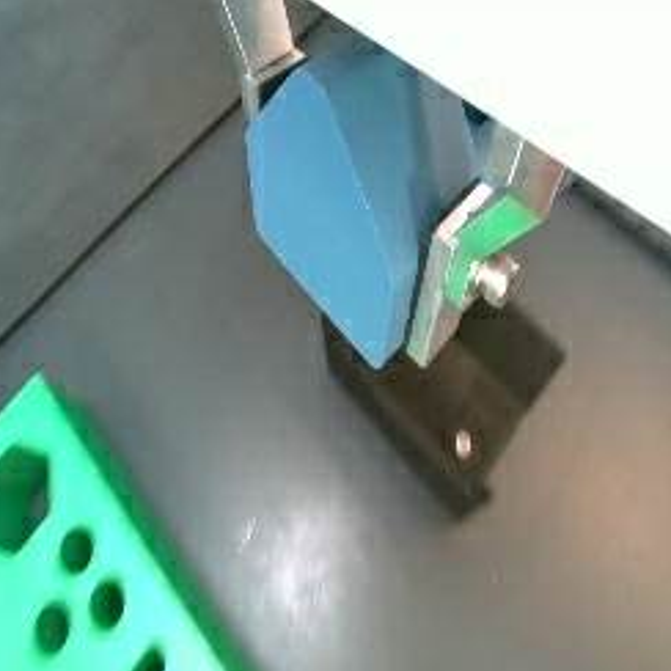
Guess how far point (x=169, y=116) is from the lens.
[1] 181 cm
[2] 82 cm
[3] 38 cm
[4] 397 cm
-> [3] 38 cm
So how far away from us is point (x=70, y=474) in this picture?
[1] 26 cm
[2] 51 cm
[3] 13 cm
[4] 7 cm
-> [1] 26 cm
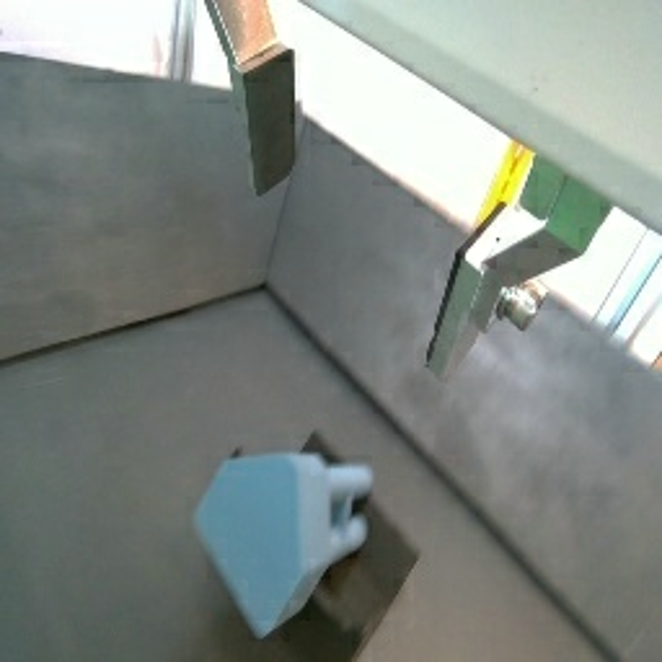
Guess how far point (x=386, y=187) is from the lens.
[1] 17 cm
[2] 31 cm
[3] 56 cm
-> [3] 56 cm
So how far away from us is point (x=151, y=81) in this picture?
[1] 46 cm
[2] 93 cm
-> [1] 46 cm
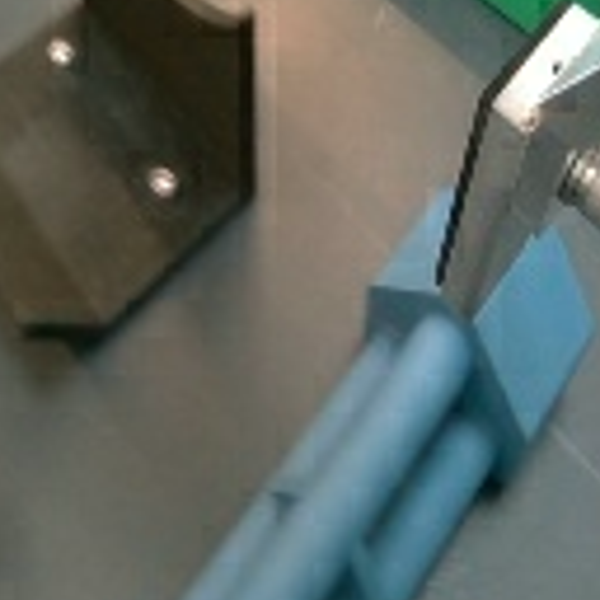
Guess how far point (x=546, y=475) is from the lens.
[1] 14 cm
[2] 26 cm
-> [2] 26 cm
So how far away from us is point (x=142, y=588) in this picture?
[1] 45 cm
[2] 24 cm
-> [2] 24 cm
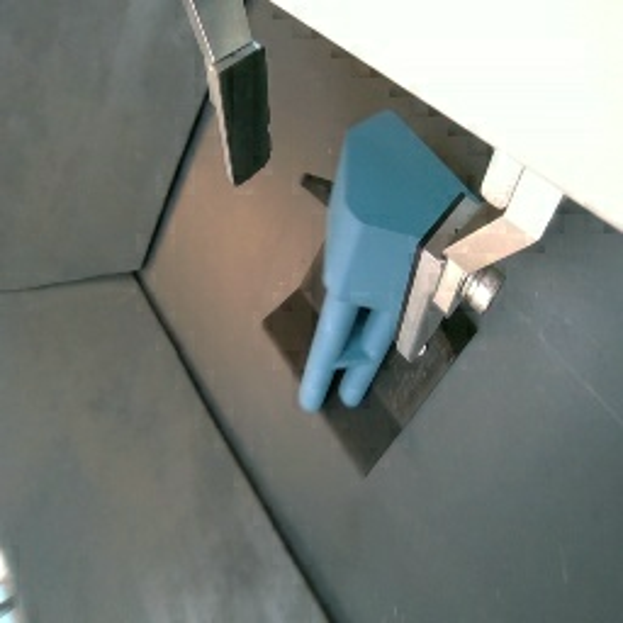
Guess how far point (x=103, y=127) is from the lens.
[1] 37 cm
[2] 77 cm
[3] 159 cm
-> [1] 37 cm
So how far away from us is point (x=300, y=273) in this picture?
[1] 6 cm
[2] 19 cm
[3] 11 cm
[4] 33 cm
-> [4] 33 cm
